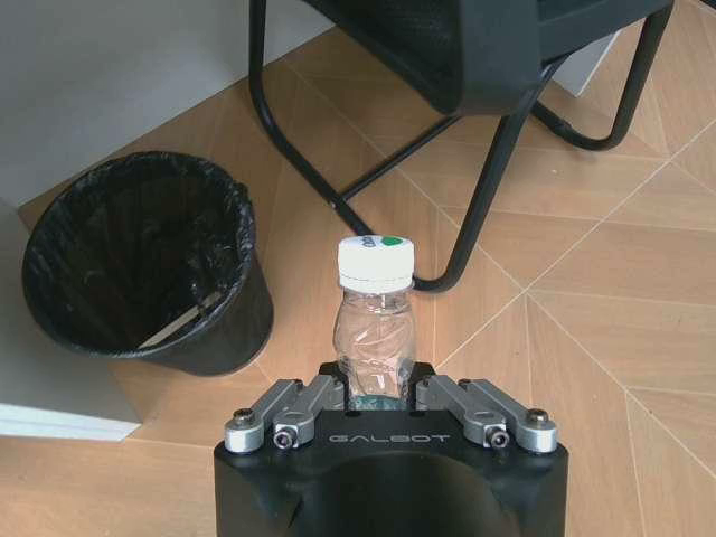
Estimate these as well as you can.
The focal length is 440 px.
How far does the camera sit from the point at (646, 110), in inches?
36in.
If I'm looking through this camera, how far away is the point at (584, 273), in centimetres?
77cm.
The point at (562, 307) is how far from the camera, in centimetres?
74cm.
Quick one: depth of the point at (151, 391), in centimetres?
71cm.
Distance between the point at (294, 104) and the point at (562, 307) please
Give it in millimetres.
673mm.
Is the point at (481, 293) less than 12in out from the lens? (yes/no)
No.
